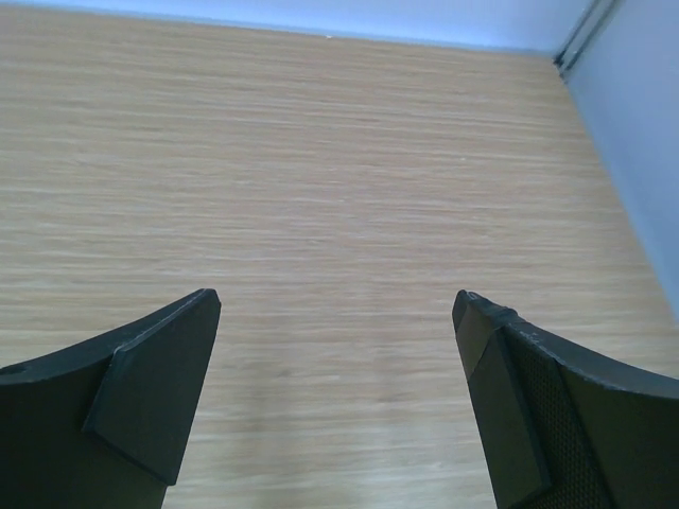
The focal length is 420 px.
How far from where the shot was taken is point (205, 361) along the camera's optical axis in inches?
5.47

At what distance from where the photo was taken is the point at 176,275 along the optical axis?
359 mm

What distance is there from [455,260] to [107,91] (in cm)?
41.7

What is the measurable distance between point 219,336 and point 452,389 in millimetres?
197

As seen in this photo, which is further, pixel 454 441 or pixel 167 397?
pixel 454 441

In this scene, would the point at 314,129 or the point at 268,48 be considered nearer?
the point at 314,129

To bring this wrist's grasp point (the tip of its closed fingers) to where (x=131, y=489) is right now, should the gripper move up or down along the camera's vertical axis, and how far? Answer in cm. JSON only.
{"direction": "down", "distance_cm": 3.5}

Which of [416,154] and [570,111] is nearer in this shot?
[416,154]

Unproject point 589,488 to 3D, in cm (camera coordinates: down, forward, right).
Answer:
(4.2, 7.3, 4.4)

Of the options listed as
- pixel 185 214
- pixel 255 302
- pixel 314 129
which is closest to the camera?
pixel 255 302

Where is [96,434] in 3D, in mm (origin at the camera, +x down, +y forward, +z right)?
(34, 78, -46)

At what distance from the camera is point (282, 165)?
17.20 inches

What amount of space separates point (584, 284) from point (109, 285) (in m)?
0.44

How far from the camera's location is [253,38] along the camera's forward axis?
536 millimetres

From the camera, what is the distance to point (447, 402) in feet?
1.11

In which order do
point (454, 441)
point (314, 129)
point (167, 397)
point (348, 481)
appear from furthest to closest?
point (314, 129) → point (454, 441) → point (348, 481) → point (167, 397)

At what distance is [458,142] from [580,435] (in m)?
0.46

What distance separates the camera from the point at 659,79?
48.8 centimetres

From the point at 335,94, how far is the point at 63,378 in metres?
0.49

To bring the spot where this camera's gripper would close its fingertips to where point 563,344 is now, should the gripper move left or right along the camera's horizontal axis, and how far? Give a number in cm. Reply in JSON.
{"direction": "right", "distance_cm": 5.6}

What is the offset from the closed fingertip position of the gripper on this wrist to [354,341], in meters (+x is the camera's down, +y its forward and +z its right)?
(0.057, 0.203, 0.014)

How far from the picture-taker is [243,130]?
0.45m

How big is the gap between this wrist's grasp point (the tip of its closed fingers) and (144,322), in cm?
6.3

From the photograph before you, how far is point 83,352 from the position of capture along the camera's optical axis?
3.49 inches

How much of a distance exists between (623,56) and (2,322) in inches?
29.14

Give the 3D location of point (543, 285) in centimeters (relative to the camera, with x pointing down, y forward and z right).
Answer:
(3.1, 40.8, 20.0)

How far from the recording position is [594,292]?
0.41 m
